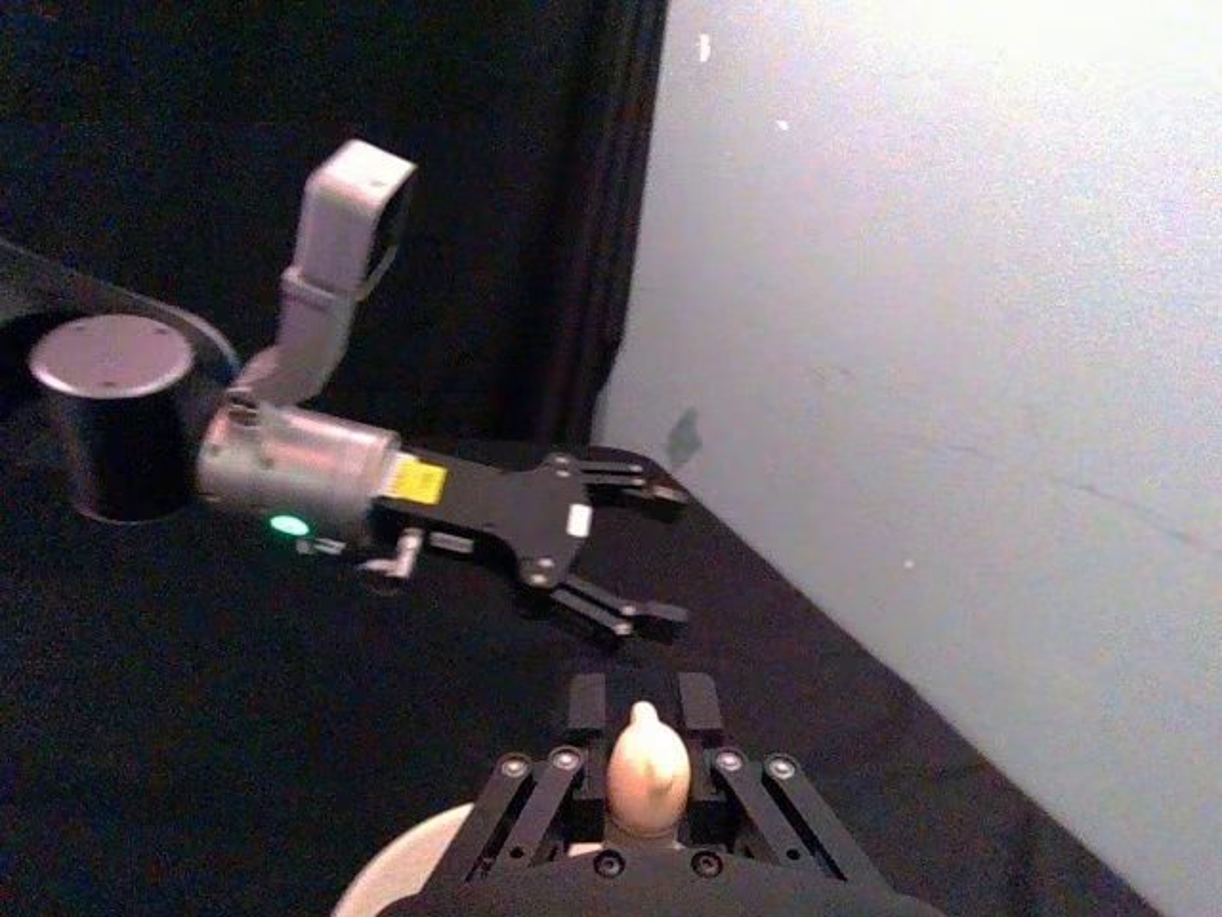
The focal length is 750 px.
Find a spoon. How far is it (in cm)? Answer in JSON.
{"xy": [648, 770], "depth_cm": 13.2}
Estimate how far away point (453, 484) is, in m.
0.355
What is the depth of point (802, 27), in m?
0.654
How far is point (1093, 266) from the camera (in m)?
0.420
